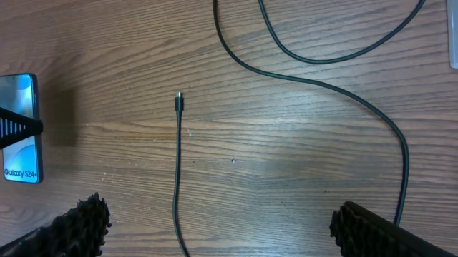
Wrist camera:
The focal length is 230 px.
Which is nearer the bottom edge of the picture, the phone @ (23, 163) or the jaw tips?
the jaw tips
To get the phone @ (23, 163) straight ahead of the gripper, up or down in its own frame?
down
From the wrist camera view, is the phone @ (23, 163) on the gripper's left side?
yes
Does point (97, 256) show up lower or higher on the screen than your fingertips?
lower
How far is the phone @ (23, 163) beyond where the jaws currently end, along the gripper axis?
0.206 m
